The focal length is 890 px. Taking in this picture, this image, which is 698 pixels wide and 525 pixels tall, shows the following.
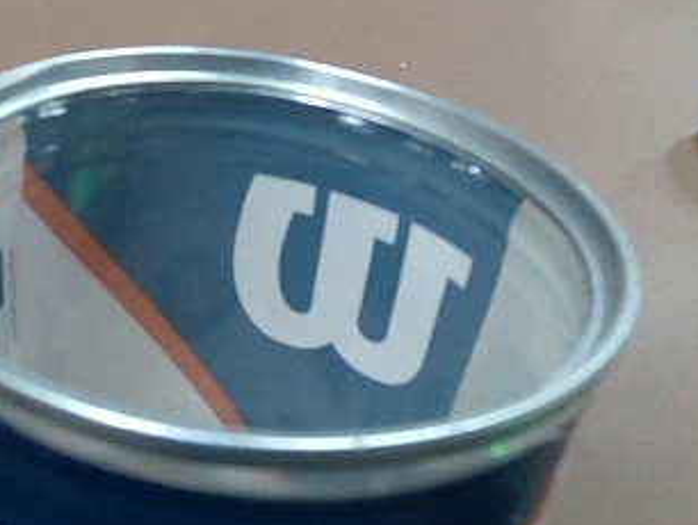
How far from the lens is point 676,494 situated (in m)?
0.40

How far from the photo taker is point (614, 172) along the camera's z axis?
1.860 feet

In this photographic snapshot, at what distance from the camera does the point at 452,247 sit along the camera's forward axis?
5.35 inches

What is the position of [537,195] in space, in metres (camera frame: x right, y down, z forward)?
(0.027, -0.010, 0.131)

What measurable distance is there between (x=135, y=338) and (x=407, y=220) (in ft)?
0.17

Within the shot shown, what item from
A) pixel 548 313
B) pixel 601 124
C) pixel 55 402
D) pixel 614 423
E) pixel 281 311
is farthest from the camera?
pixel 601 124

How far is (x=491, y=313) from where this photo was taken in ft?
0.44

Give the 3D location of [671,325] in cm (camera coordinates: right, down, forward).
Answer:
(16.7, 3.2, 48.1)

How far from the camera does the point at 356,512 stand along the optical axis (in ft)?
0.25

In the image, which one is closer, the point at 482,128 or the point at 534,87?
the point at 482,128

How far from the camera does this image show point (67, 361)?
143 mm

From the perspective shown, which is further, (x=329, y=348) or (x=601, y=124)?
(x=601, y=124)

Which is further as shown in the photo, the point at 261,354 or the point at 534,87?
the point at 534,87

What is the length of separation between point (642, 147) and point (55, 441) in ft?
1.90

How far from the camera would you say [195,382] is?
0.508ft

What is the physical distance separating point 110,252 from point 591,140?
1.613 ft

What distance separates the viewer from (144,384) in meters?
0.15

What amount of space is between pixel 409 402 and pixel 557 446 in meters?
0.05

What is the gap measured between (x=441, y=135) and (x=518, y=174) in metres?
0.01

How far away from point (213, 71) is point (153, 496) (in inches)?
3.16

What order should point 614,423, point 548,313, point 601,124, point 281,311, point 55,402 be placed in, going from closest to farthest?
1. point 55,402
2. point 548,313
3. point 281,311
4. point 614,423
5. point 601,124

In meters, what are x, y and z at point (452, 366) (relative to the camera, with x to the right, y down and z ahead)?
(0.016, 0.016, 0.142)

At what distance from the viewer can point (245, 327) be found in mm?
151
